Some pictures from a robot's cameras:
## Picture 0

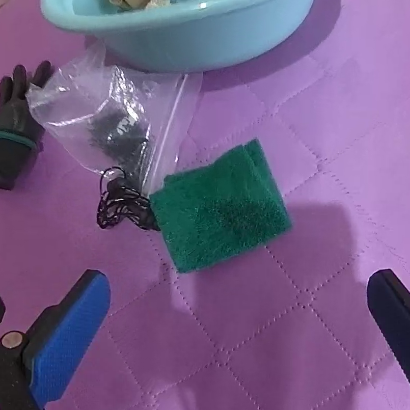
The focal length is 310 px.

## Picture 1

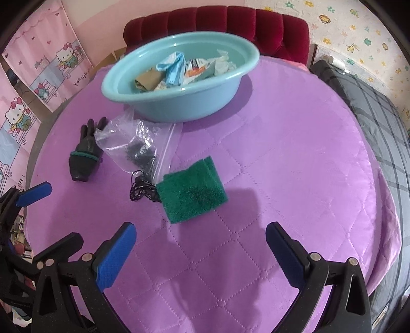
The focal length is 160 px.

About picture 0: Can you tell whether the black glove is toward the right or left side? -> left
